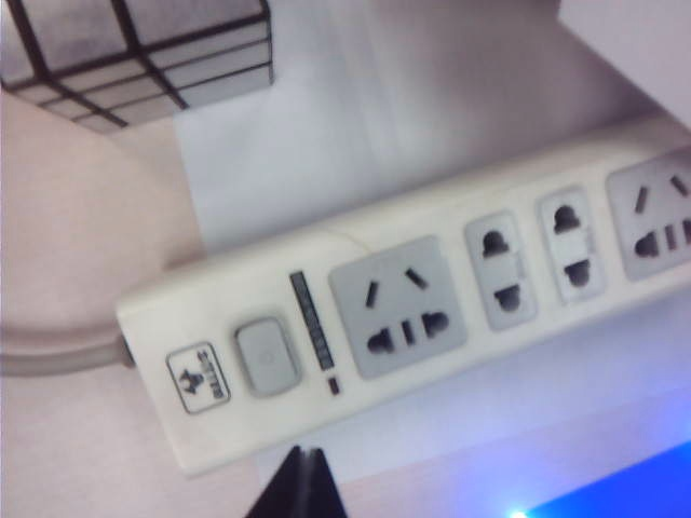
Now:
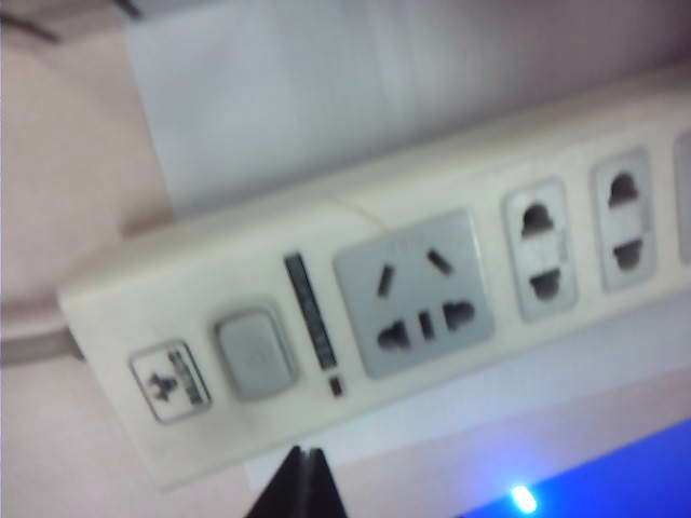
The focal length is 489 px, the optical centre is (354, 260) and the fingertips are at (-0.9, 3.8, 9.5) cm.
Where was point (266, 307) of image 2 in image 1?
[275, 316]
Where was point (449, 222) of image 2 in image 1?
[422, 246]
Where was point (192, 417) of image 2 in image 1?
[214, 408]
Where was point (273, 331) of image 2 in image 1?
[281, 336]
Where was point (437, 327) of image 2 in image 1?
[418, 334]
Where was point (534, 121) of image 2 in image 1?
[491, 169]
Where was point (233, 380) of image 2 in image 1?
[248, 377]
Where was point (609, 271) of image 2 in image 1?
[563, 287]
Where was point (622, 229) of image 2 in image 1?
[569, 251]
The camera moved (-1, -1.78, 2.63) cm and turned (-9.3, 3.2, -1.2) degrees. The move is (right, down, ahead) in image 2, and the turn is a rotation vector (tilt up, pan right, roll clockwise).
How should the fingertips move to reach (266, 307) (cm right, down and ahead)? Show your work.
Match in image 1: (275, 316)
Lens distortion: small
Without the rotation = (275, 316) rotated by (9.3, -3.2, 1.2) degrees = (247, 235)
Shift in y = 235 - 307 = -72 px
Pixels from centre = 235 - 260 = -25 px
Depth = (focal length * move down - pixels from centre * move ahead) / shift = (489 * (-1.78) - (-25) * 2.63) / (-72) = (-870.42 - (-65.75)) / (-72) = -804.67 / (-72) = 11.2 cm
Right of the camera = (x - centre x) * depth / focal length = (266 - 354) * 11.2 / 489 = -2.0 cm
Down from the camera = (y - centre y) * depth / focal length = (307 - 260) * 11.2 / 489 = 1.1 cm
Offset = (right, down, depth) - fingertips = (-2.0, 1.1, 11.2) - (-0.9, 3.8, 9.5) = (-1.1, -2.7, 1.7) cm
Between the fingers? no
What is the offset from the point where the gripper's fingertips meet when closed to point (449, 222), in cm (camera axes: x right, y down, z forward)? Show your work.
Match in image 1: (422, 246)
Lens distortion: small
Without the rotation = (422, 246) rotated by (9.3, -3.2, 1.2) degrees = (396, 167)
Shift in y = 167 - 222 = -55 px
Pixels from centre = 167 - 260 = -93 px
Depth = (focal length * move down - pixels from centre * move ahead) / shift = (489 * (-1.78) - (-93) * 2.63) / (-55) = (-870.42 - (-244.59)) / (-55) = -625.83 / (-55) = 11.4 cm
Right of the camera = (x - centre x) * depth / focal length = (449 - 354) * 11.4 / 489 = 2.2 cm
Down from the camera = (y - centre y) * depth / focal length = (222 - 260) * 11.4 / 489 = -0.9 cm
Offset = (right, down, depth) - fingertips = (2.2, -0.9, 11.4) - (-0.9, 3.8, 9.5) = (3.1, -4.7, 1.9) cm
Between the fingers? no
